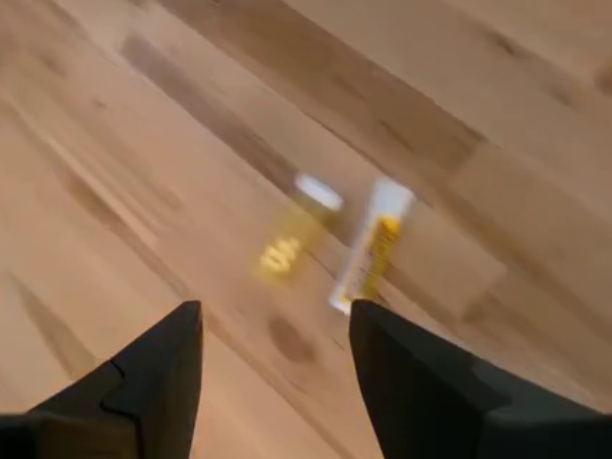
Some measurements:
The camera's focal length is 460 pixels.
* **tool tip to the white tube at (x=373, y=245) (centimetres):** 15
* **the yellow bottle at (x=282, y=250) depth along approach from the jaw tips (centimetres):** 16
